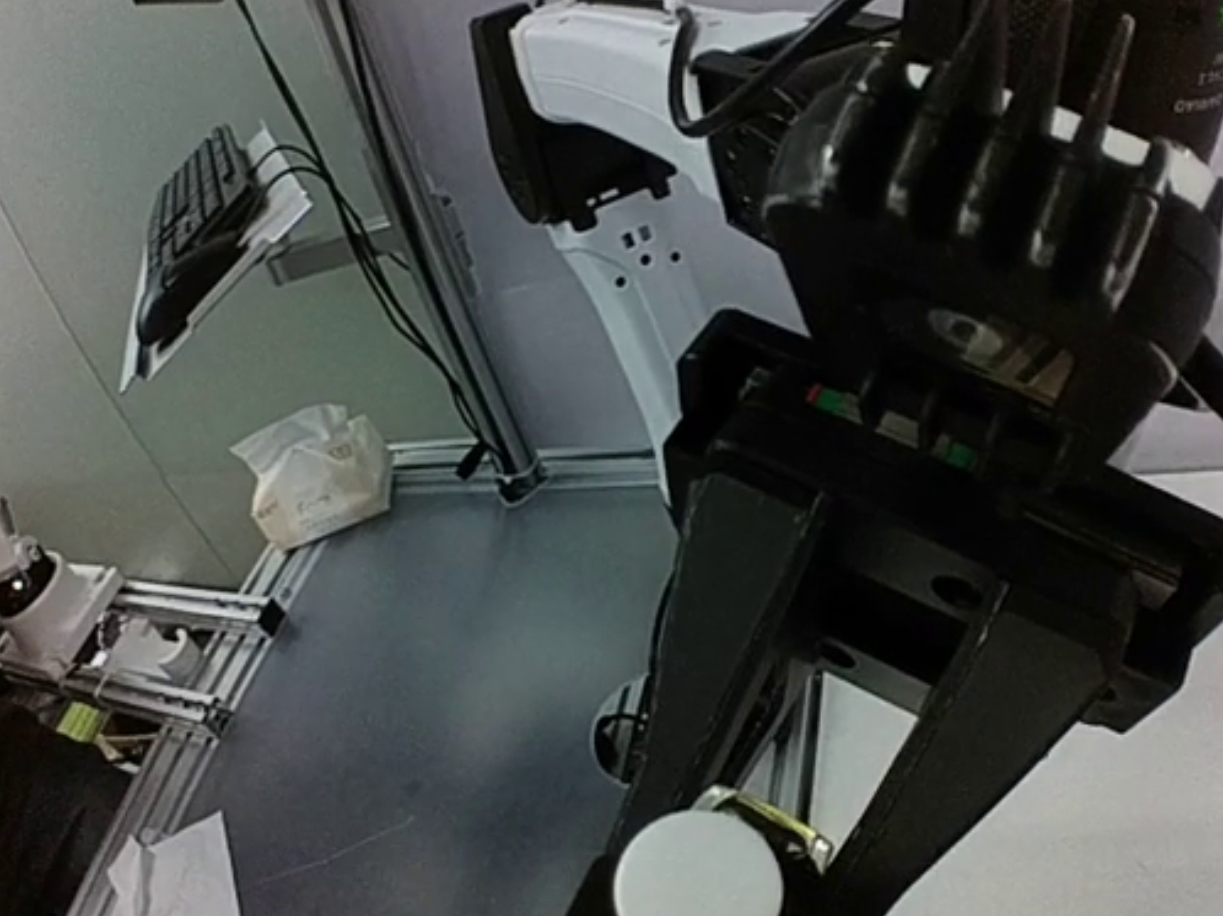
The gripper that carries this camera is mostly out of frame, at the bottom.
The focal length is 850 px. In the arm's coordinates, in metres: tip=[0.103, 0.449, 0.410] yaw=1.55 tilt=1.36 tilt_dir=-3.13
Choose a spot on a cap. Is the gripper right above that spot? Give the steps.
Cap: at (701, 887)
Going straight down, the gripper lands: below the image
Error right in the image ≈ -0.001 m
Error up in the image ≈ -0.006 m, ignoring height (the point only appears above the landing spot because of the viewpoint)
Image right, in the arm's axes = (cos(yaw), sin(yaw)) = (cos(1.55), sin(1.55)) = (0.021, 1.000)
Image up, in the arm's axes = (-sin(yaw), cos(yaw)) = (-1.000, 0.021)
Move = error right × image right + error up × image up = -0.001 × (0.021, 1.000) + (-0.006) × (-1.000, 0.021) = (0.006, -0.001) m
New position = tip + move = (0.103, 0.449) + (0.006, -0.001) = (0.109, 0.448) m
Distance to move = √(0.006² + (-0.001)²) = 0.006 m
Lined up (within 0.02 m)? 0.006 < 0.02, so yes
